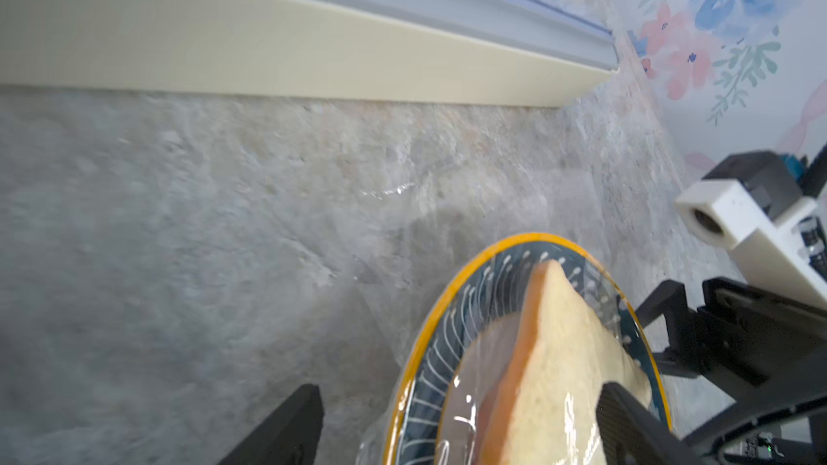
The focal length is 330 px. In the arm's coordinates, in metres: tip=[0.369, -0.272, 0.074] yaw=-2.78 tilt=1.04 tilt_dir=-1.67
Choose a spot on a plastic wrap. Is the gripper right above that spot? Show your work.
Plastic wrap: at (418, 453)
Going straight down, the gripper lands at: (414, 389)
Error right in the image ≈ 0.006 m
Error up in the image ≈ -0.019 m
Image right, in the arm's axes = (cos(yaw), sin(yaw)) = (cos(-2.78), sin(-2.78)) = (-0.935, -0.354)
Image up, in the arm's axes = (-sin(yaw), cos(yaw)) = (0.354, -0.935)
Move = error right × image right + error up × image up = 0.006 × (-0.935, -0.354) + (-0.019) × (0.354, -0.935) = (-0.012, 0.016) m
Target = tip + move = (0.369, -0.272) + (-0.012, 0.016) = (0.357, -0.256) m
Distance to move = √((-0.012)² + 0.016²) = 0.02000 m
Lined up (within 0.02 m)? 0.02000 ≥ 0.02, so no
